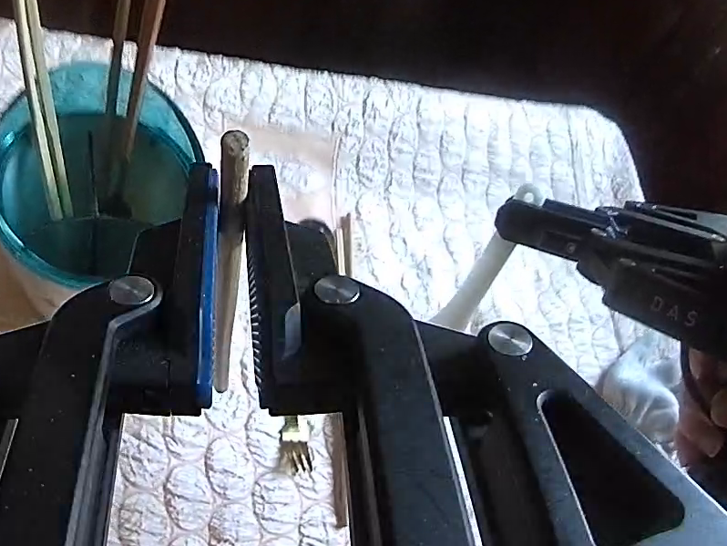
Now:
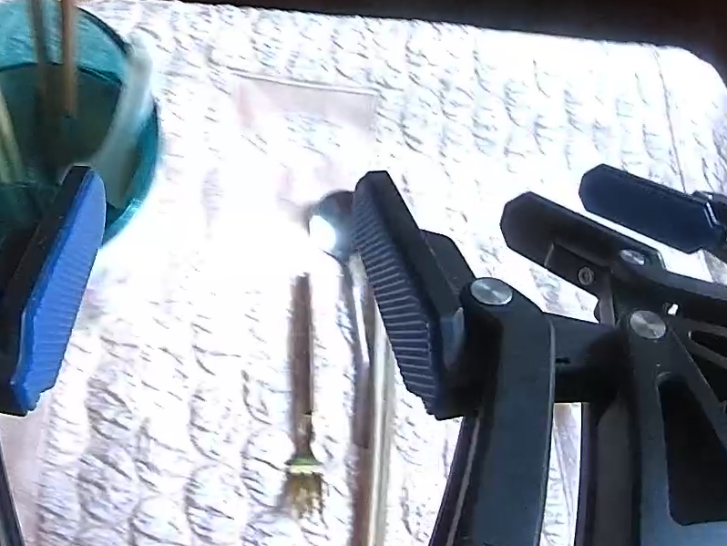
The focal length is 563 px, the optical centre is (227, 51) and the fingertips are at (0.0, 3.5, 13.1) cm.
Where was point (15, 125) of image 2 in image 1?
[68, 164]
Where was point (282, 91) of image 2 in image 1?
[263, 135]
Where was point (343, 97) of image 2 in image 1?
[311, 141]
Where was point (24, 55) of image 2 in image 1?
[89, 106]
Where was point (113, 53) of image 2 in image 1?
[163, 110]
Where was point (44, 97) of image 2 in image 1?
[101, 143]
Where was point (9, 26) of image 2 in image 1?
[81, 81]
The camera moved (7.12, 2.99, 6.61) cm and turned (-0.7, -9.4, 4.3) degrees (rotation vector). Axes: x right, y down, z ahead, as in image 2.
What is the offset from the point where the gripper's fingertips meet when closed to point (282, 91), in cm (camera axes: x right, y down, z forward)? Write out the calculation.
Match in image 1: (263, 135)
Lens distortion: small
With the camera's turn undone = (263, 135) rotated by (0.7, 9.4, -4.3) degrees = (364, 123)
Shift in x = 364 - 282 = 82 px
Pixels from centre = 364 - 227 = 137 px
Depth = (focal length * move right - pixels from centre * move ahead) / shift = (563 * 7.12 - 137 * 6.61) / 82 = (4008.56 - 905.57) / 82 = 3102.99 / 82 = 37.8 cm
Right of the camera = (x - centre x) * depth / focal length = (282 - 227) * 37.8 / 563 = 3.7 cm
Down from the camera = (y - centre y) * depth / focal length = (91 - 51) * 37.8 / 563 = 2.7 cm
Offset = (right, down, depth) - fingertips = (3.7, 2.7, 37.8) - (0.0, 3.5, 13.1) = (3.7, -0.8, 24.7) cm
Between the fingers? no
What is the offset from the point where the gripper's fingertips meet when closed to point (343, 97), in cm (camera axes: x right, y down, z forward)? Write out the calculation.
Match in image 1: (311, 141)
Lens distortion: small
With the camera's turn undone = (311, 141) rotated by (0.7, 9.4, -4.3) degrees = (415, 127)
Shift in x = 415 - 343 = 72 px
Pixels from centre = 415 - 227 = 188 px
Depth = (focal length * move right - pixels from centre * move ahead) / shift = (563 * 7.12 - 188 * 6.61) / 72 = (4008.56 - 1242.68) / 72 = 2765.88 / 72 = 38.4 cm
Right of the camera ~ 8.1 cm
Down from the camera ~ 3.2 cm
Offset = (right, down, depth) - fingertips = (8.1, 3.2, 38.4) - (0.0, 3.5, 13.1) = (8.1, -0.3, 25.3) cm
Between the fingers? no
